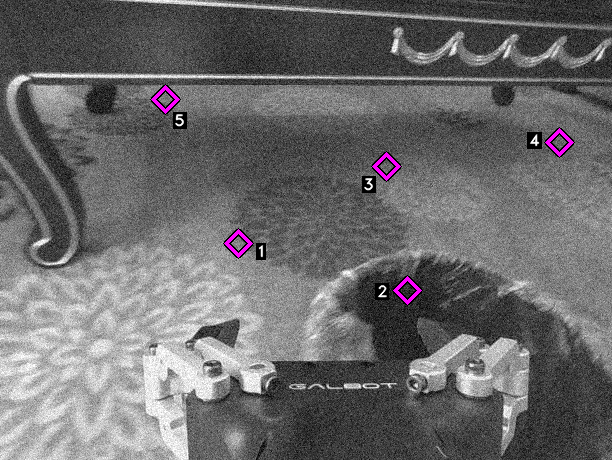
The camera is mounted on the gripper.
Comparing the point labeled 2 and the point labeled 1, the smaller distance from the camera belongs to the point labeled 2.
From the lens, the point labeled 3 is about 1.078 m away.
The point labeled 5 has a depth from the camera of 1.318 m.
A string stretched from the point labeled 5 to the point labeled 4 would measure 1.352 m.
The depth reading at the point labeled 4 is 1.345 m.
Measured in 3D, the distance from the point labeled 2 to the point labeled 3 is 0.765 m.
